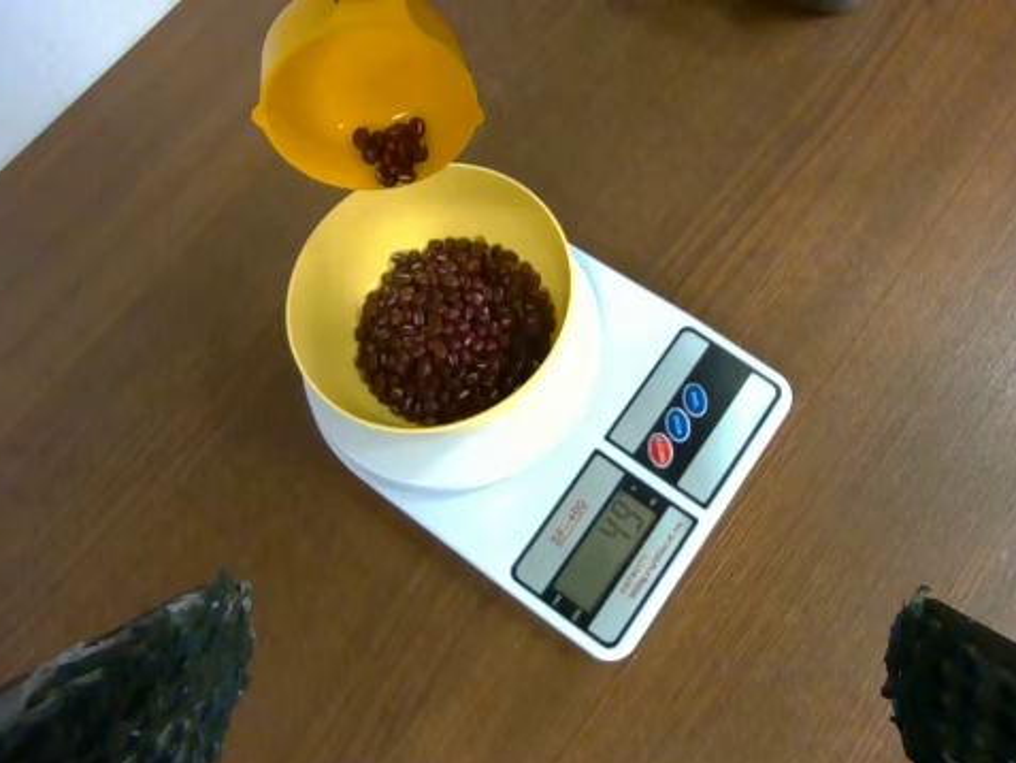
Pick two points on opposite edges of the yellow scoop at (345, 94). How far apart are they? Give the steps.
Real size ≈ 6.2 cm
Edge pixels: (258, 94), (478, 94)
Apparent size = 478 - 258 = 220 px
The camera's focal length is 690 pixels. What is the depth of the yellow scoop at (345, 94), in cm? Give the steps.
Depth = focal length × real size / apparent size = 690 × 6.2 / 220 = 19.4 cm
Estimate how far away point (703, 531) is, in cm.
30.9
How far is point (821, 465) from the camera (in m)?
0.326
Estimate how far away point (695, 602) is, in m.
0.312
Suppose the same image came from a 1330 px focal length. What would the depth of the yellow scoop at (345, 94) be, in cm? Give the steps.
Depth = focal length × real size / apparent size = 1330 × 6.2 / 220 = 37.5 cm
